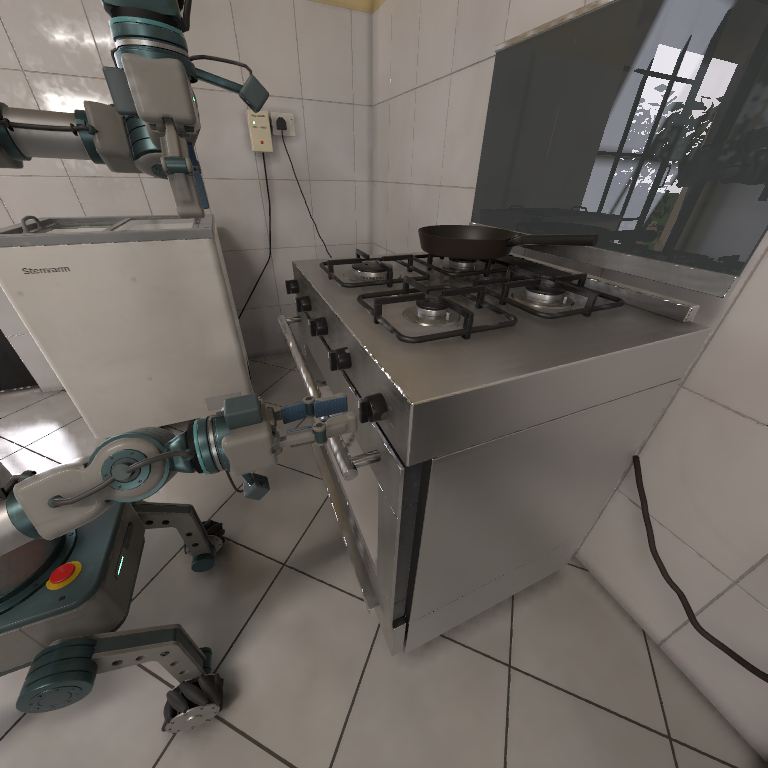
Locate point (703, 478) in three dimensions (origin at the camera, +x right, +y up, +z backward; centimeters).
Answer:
(65.4, -19.3, -65.9)

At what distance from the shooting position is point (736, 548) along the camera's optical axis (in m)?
0.633

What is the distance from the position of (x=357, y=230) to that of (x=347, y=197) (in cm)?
17.7

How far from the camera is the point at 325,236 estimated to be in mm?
1846

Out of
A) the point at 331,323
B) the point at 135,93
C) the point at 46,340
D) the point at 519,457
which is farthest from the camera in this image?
the point at 46,340

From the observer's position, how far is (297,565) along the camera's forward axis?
97.2cm

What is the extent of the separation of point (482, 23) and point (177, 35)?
3.440 ft

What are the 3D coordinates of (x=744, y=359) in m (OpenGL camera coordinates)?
(0.636, 0.043, -0.568)

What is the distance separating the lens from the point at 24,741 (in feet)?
2.178

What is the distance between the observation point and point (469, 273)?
76.1 centimetres

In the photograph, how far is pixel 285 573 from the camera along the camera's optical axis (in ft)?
3.123

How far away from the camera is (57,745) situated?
2.166 ft

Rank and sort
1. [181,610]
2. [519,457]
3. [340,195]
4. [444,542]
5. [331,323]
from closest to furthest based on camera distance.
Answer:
[519,457] → [444,542] → [331,323] → [181,610] → [340,195]

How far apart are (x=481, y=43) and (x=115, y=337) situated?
153.5cm

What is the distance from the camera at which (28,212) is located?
1.339 metres

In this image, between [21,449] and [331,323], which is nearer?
[331,323]

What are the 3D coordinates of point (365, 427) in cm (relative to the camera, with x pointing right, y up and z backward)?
(-3.0, -6.9, -51.4)

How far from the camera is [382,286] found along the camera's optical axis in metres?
0.705

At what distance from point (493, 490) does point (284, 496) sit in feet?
2.894

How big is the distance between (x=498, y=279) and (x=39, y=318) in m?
1.442

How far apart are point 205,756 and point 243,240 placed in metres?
1.874

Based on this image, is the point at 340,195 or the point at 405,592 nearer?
the point at 405,592
